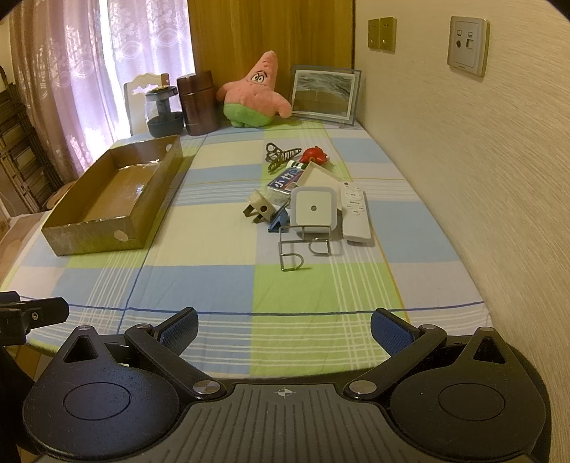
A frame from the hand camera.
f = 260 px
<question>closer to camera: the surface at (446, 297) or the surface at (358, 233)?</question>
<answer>surface at (446, 297)</answer>
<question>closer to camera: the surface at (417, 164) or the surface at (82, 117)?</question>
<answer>surface at (417, 164)</answer>
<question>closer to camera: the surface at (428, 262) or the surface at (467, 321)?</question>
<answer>surface at (467, 321)</answer>
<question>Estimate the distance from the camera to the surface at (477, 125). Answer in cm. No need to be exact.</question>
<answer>25</answer>
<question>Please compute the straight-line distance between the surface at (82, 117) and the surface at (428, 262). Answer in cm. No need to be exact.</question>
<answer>221</answer>
